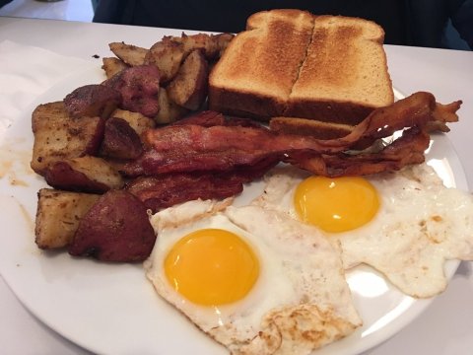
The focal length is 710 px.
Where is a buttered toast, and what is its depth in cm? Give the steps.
Pixel: (304, 69)
Edge pixels: (211, 73), (386, 65)
Span in the image = √((386 - 211)² + (73 - 65)²) = 175 px
Physical span ≈ 11.2 cm
Depth = focal length · physical span / span in the image = 710 · 11.2 / 175 = 45.4 cm
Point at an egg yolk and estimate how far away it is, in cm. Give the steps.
Pixel: (212, 267)
Edge pixels: (165, 263), (258, 270)
Span in the image = √((258 - 165)² + (270 - 263)²) = 93 px
Physical span ≈ 4.5 cm
Depth = focal length · physical span / span in the image = 710 · 4.5 / 93 = 34.4 cm
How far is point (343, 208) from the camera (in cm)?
36.8
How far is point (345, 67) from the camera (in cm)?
45.8
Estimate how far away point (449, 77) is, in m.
0.527
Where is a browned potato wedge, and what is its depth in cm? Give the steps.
Pixel: (114, 230)
Edge pixels: (69, 246), (149, 220)
Span in the image = √((149 - 69)² + (246 - 220)²) = 84 px
Physical span ≈ 4.0 cm
Depth = focal length · physical span / span in the image = 710 · 4.0 / 84 = 33.8 cm
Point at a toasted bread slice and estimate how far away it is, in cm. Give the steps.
Pixel: (261, 64)
Edge pixels: (226, 112), (301, 11)
Span in the image = √((301 - 226)² + (112 - 11)²) = 126 px
Physical span ≈ 8.1 cm
Depth = focal length · physical span / span in the image = 710 · 8.1 / 126 = 45.6 cm
